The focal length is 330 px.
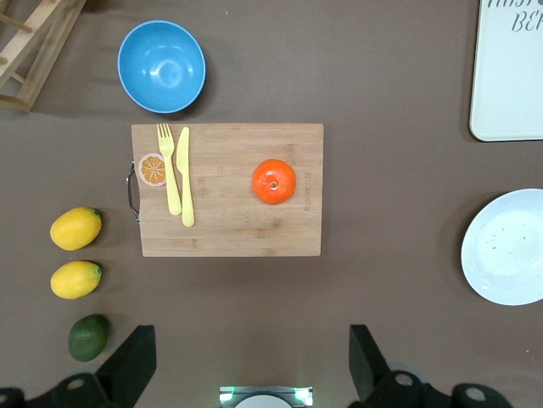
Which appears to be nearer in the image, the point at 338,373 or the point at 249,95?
the point at 249,95

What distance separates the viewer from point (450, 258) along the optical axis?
63.1 cm

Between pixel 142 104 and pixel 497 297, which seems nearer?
pixel 142 104

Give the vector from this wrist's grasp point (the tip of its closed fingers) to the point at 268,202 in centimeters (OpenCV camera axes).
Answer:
(0.1, -7.0, 38.2)

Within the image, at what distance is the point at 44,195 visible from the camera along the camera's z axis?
0.595 m

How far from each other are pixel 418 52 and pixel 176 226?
1.699ft

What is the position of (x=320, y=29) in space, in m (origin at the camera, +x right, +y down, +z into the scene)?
(0.077, -0.297, 0.545)

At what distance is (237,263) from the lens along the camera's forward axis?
62.6cm

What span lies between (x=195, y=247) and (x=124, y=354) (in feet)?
1.608

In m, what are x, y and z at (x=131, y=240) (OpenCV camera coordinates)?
(-0.266, 0.062, 0.614)

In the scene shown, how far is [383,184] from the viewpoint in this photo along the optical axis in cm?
59.9

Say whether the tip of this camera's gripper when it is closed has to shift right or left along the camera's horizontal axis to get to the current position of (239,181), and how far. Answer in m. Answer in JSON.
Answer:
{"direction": "left", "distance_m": 0.050}

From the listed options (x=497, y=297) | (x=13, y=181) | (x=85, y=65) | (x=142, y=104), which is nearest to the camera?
(x=142, y=104)

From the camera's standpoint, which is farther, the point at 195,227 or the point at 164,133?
the point at 195,227

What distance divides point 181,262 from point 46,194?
0.899 feet

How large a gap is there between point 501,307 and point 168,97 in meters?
0.746

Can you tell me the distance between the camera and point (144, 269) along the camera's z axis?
625mm

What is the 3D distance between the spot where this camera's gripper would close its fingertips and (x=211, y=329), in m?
0.533

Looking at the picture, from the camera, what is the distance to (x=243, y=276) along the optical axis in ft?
2.070

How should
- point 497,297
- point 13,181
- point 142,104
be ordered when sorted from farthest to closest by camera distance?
point 497,297 → point 13,181 → point 142,104

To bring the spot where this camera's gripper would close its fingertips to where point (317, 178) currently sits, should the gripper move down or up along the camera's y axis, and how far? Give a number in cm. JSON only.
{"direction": "up", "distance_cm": 11.4}

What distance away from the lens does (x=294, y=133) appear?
565 millimetres

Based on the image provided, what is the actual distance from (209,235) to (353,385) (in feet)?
1.436

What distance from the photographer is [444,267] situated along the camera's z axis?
634 mm

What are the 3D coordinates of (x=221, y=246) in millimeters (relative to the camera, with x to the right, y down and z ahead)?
(-96, 70, 604)

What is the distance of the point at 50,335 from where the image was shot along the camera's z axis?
65.1 centimetres

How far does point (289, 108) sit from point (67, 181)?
42.0cm
